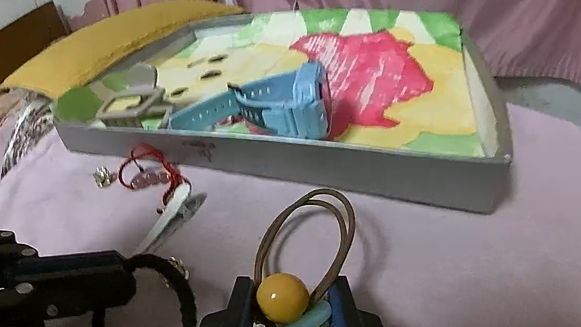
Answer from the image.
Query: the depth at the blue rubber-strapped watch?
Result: approx. 178 millimetres
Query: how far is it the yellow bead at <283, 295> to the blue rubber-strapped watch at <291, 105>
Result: approx. 111 millimetres
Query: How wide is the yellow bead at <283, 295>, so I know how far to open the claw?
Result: approx. 18 millimetres
